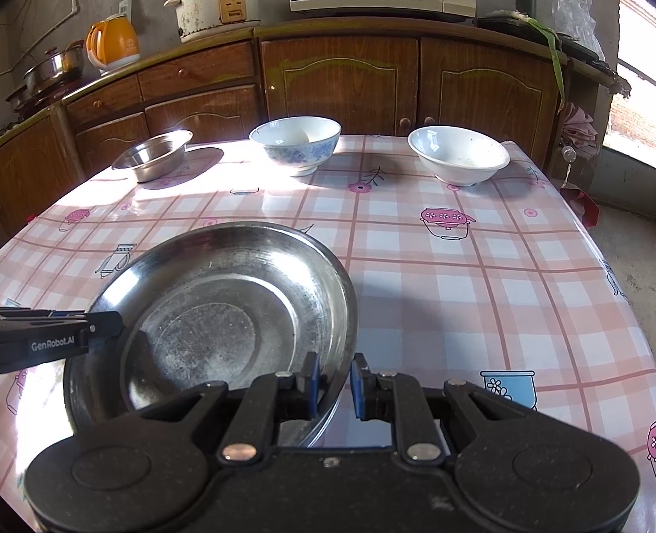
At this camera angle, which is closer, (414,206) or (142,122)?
(414,206)

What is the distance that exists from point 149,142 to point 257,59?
0.336m

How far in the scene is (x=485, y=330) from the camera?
0.230m

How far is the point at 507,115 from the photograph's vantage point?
62.4 cm

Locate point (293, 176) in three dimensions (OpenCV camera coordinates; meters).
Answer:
(-0.050, -0.132, 0.449)

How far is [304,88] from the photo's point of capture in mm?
678

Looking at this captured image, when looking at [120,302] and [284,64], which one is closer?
[120,302]

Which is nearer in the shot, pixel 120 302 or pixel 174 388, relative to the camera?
pixel 174 388

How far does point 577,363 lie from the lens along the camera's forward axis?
7.55 inches

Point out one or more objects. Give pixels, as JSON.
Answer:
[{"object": "orange kettle", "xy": [112, 40]}, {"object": "rice cooker", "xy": [215, 9]}]

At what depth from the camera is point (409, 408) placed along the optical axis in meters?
0.070

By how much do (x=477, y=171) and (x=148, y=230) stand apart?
1.442ft

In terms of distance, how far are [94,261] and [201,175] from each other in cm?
22.7

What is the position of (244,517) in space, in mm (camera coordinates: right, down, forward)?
(-13, 38, 36)

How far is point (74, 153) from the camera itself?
83.6cm

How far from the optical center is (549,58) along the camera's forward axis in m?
0.480

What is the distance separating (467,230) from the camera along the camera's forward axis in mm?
335

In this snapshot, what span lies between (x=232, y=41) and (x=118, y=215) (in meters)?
0.522
